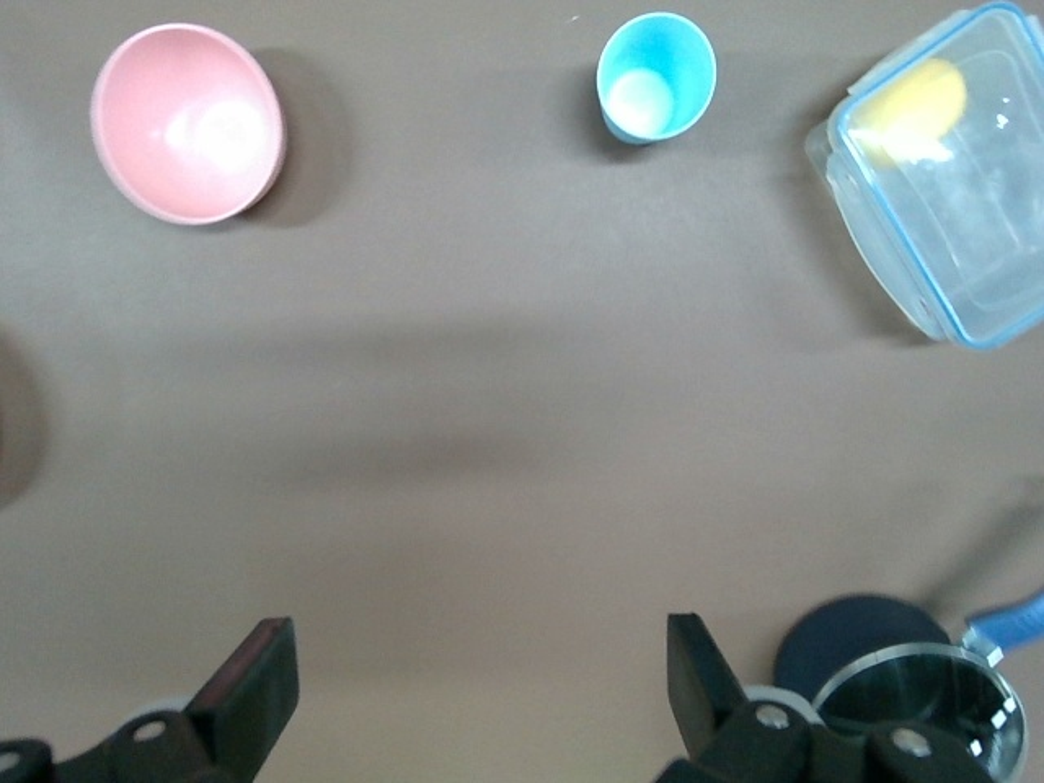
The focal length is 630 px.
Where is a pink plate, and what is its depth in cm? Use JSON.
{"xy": [186, 118], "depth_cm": 49.6}
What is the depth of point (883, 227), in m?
0.43
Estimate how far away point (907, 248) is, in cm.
42.1
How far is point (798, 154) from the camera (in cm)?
49.3
